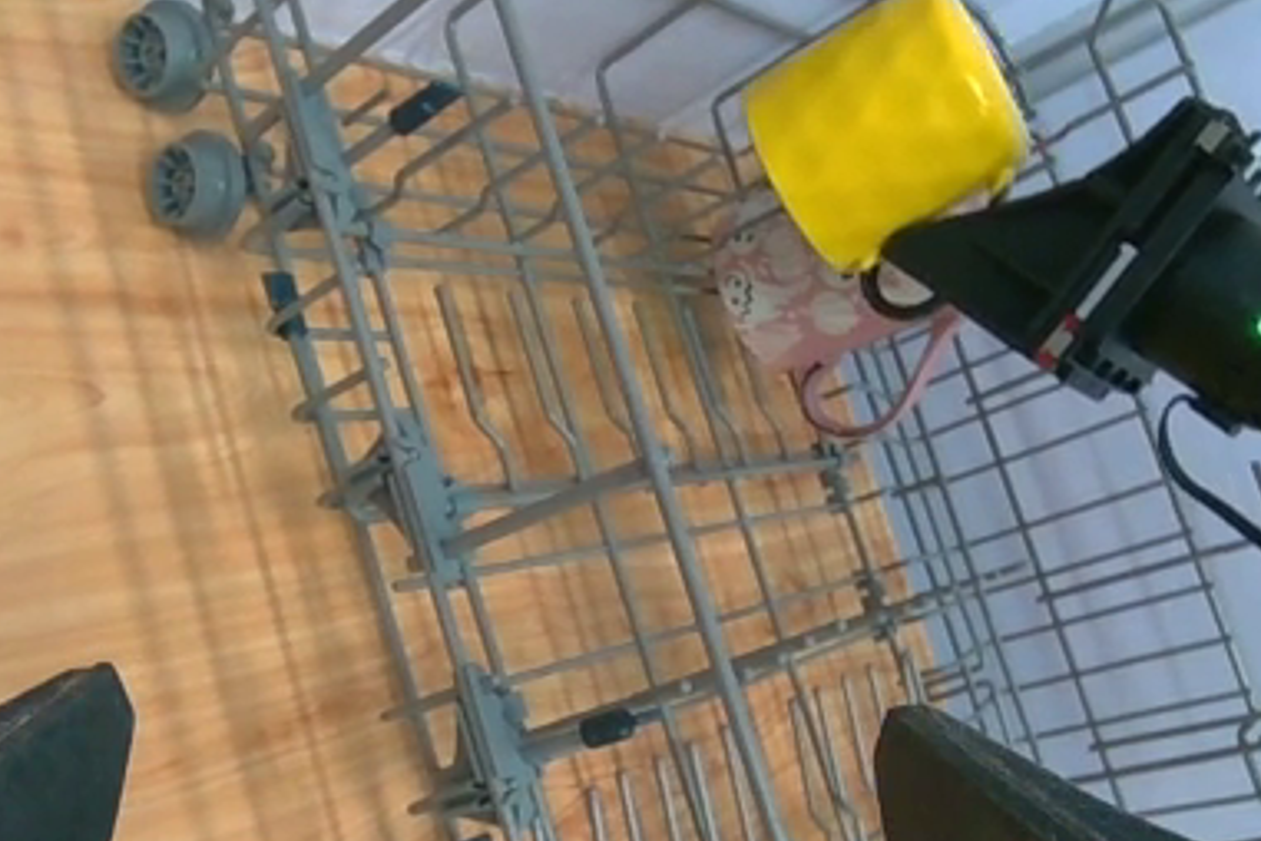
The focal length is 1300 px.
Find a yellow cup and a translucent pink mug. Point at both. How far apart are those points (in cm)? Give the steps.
Yellow cup: at (885, 124), depth ≈ 48.5 cm
Translucent pink mug: at (802, 316), depth ≈ 60.5 cm
Offset across the image ≈ 5.1 cm
Depth offset = 60.5 - 48.5 = 12.0 cm
Straight-line distance = √(offset across the image² + depth offset²) = √(5.1² + 12.0²) = 13.0 cm
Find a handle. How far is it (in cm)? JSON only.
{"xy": [921, 372], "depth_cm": 61.7}
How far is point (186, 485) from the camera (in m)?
0.411
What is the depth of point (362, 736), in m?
0.435
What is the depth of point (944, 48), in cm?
47.3
